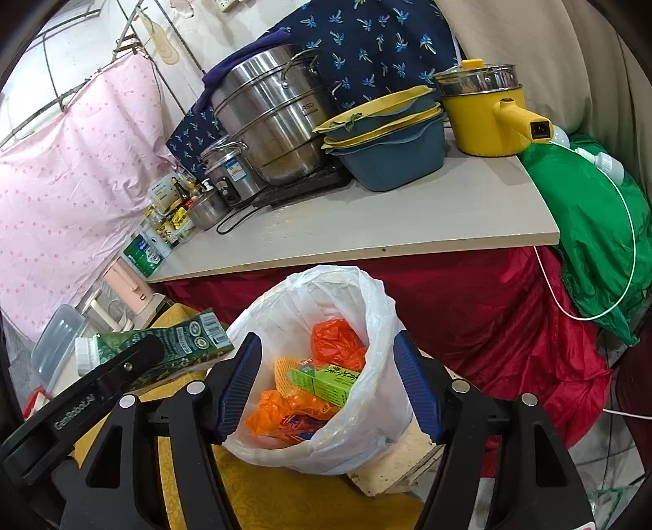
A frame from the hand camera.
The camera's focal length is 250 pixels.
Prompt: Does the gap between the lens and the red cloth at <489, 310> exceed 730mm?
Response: no

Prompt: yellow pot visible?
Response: yes

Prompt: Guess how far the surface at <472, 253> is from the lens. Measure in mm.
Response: 362mm

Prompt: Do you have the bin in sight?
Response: yes

